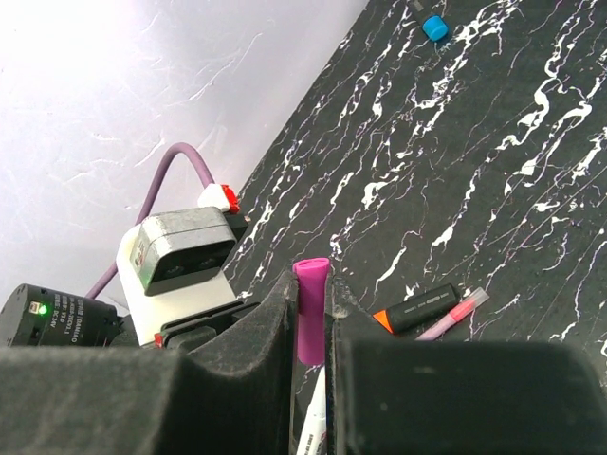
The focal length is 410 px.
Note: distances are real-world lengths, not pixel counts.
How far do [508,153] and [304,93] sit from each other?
1.308ft

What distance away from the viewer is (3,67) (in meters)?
0.53

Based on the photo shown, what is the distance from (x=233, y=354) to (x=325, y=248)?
0.46 metres

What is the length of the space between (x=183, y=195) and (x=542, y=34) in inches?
22.24

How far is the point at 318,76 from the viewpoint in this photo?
28.16 inches

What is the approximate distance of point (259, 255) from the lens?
2.008 feet

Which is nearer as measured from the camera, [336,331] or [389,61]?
[336,331]

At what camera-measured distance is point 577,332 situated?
0.32 meters

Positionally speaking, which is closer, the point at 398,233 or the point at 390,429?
the point at 390,429

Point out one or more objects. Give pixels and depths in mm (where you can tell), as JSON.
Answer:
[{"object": "pale pink pen", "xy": [454, 317], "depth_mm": 378}, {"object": "white pen", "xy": [316, 422]}, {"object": "magenta pen cap", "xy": [312, 318]}]

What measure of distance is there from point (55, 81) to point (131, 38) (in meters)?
0.11

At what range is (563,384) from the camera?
3.0 centimetres

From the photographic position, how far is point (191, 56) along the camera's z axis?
0.63 m

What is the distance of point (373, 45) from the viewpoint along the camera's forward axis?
0.65 meters

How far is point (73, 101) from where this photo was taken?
0.58 meters

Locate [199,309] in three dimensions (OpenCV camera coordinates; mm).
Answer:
(-57, 45, 232)

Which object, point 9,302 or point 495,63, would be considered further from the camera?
point 495,63

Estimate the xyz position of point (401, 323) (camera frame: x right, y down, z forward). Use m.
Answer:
(0.099, 0.097, 0.406)
